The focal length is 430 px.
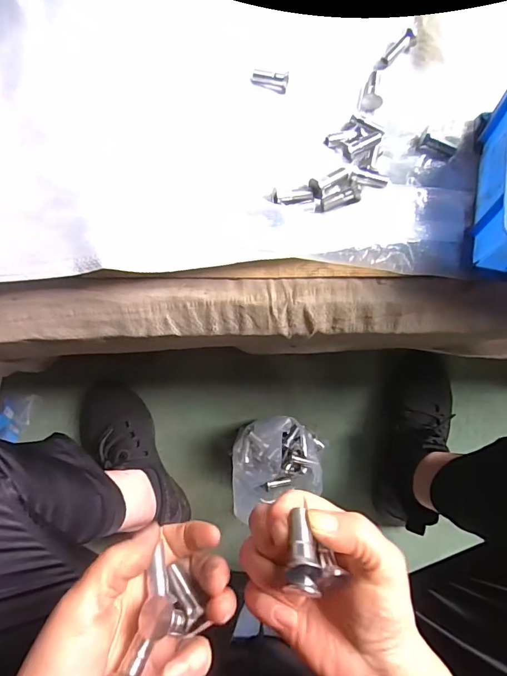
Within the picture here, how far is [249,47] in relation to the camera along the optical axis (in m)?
0.416

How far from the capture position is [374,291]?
0.383 meters

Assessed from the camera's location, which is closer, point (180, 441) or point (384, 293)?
point (384, 293)

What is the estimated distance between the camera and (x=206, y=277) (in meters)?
0.387

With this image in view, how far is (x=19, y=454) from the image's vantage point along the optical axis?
37.3 centimetres

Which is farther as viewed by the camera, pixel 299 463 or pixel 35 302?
pixel 299 463

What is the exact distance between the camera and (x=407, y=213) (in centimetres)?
37.5

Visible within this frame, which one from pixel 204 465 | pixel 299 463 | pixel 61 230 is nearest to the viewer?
pixel 61 230

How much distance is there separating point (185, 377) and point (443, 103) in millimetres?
498

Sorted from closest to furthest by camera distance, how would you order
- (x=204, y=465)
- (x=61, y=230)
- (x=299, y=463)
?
1. (x=61, y=230)
2. (x=299, y=463)
3. (x=204, y=465)

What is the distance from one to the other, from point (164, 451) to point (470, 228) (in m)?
0.515

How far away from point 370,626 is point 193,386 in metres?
0.501

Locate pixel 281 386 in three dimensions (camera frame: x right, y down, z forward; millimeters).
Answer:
(44, 75, 666)

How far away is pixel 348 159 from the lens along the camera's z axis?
39.1 centimetres

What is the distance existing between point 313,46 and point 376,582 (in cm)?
45.8

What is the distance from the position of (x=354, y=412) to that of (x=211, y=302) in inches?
14.27

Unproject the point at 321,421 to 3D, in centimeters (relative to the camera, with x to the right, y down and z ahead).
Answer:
(10.5, 12.8, 66.1)

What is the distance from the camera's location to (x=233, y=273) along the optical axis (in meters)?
0.384

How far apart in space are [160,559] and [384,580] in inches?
4.88

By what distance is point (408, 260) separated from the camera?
0.357m

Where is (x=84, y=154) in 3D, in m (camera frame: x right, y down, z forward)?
(-0.142, -0.155, 0.361)

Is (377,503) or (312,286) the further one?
(377,503)

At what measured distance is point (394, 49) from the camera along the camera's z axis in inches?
16.37
